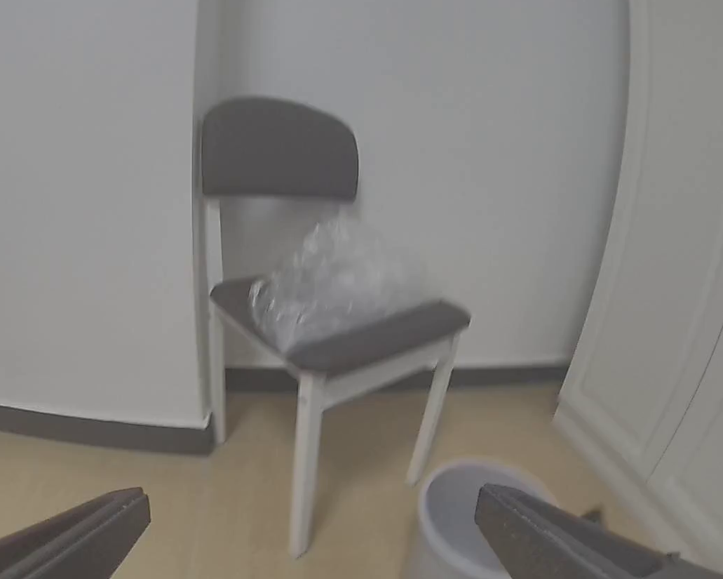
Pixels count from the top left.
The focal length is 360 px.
Q: Is point (583,388) out past 60 cm from the camera?
A: Yes
Q: In this picture, how far from the camera is point (504,266)?
A: 111.1 cm or so.
Q: Compare the depth of point (172,391) and point (382,379); which is closer to the camera?
A: Point (382,379) sits closer.
Q: Need the closer of point (280,307) and point (185,328) to the camera.
A: Point (280,307) is closest.
Q: How far back from the lens is point (386,480)?
A: 79.8 cm.
